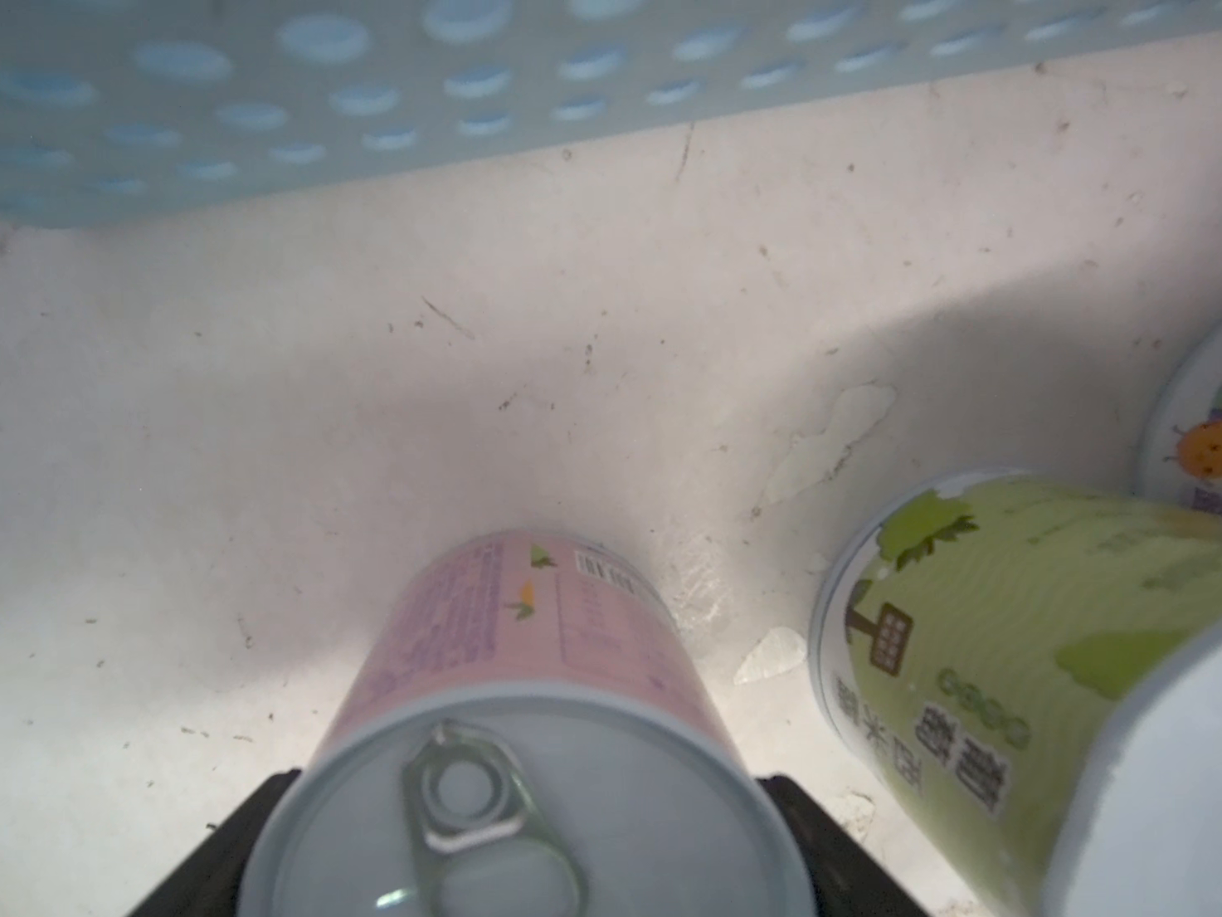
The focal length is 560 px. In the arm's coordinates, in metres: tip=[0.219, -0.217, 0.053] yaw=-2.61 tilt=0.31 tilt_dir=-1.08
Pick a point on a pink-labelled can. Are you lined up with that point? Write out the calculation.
Pink-labelled can: pixel (523, 831)
Spot straight below the gripper: (535, 807)
Gap right in the picture ≈ -0.001 m
Gap up in the picture ≈ 0.014 m, after correcting for the viewing angle (in raw pixels, the point is below the landing spot)
Picture right, in the arm's axes = (cos(yaw), sin(yaw)) = (cos(-2.61), sin(-2.61)) = (-0.862, -0.507)
Picture up, in the arm's axes = (-sin(yaw), cos(yaw)) = (0.507, -0.862)
Move = gap right × picture right + gap up × picture up = -0.001 × (-0.862, -0.507) + 0.014 × (0.507, -0.862) = (0.008, -0.012) m
Goal = tip + move = (0.219, -0.217) + (0.008, -0.012) = (0.227, -0.229) m
Length of the move = √(0.008² + (-0.012)²) = 0.014 m
Lined up (within 0.02 m)? 0.014 < 0.02, so yes
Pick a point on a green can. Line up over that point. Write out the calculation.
Green can: pixel (1082, 655)
Spot straight below the gripper: (535, 807)
Gap right in the picture ≈ 0.073 m
Gap up in the picture ≈ 0.032 m
Picture right, in the arm's axes = (cos(yaw), sin(yaw)) = (cos(-2.61), sin(-2.61)) = (-0.862, -0.507)
Picture up, in the arm's axes = (-sin(yaw), cos(yaw)) = (0.507, -0.862)
Move = gap right × picture right + gap up × picture up = 0.073 × (-0.862, -0.507) + 0.032 × (0.507, -0.862) = (-0.047, -0.065) m
Goal = tip + move = (0.219, -0.217) + (-0.047, -0.065) = (0.172, -0.282) m
Length of the move = √((-0.047)² + (-0.065)²) = 0.080 m
Lined up already (within 0.02 m)? 0.080 ≥ 0.02, so no
